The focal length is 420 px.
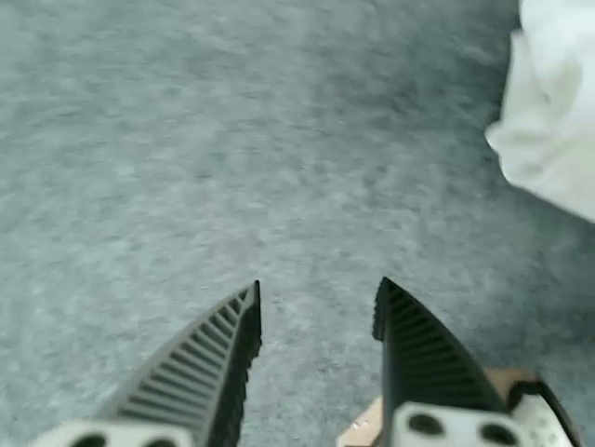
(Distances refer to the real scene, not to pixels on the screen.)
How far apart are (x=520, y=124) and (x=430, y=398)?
16.8cm

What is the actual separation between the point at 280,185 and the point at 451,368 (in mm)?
155

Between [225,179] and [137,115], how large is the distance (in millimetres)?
59

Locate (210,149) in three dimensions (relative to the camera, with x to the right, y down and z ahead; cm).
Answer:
(-4.7, -4.1, 23.1)

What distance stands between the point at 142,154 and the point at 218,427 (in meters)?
0.19

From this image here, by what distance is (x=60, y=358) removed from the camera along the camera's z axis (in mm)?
271

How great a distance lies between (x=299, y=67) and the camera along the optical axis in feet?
0.71

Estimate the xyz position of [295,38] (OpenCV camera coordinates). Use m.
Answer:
(-0.001, -0.095, 0.214)

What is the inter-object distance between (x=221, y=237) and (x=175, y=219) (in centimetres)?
2.9

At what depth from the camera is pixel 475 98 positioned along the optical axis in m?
0.21

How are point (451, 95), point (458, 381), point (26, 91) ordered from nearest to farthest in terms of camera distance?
point (458, 381) → point (451, 95) → point (26, 91)

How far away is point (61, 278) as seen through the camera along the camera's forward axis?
0.848ft

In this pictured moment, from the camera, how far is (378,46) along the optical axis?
0.691 ft

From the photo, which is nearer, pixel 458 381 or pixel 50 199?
pixel 458 381

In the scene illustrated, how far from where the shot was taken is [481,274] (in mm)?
227

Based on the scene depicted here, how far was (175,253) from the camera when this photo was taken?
24.7 centimetres

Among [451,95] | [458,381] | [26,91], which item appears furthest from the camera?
[26,91]

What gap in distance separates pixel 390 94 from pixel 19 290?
25.1 centimetres

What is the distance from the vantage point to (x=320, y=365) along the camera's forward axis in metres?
0.25

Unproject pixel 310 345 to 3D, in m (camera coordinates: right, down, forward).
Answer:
(0.009, 0.071, 0.250)

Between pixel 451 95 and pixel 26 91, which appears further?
pixel 26 91

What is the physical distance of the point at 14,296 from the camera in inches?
10.46
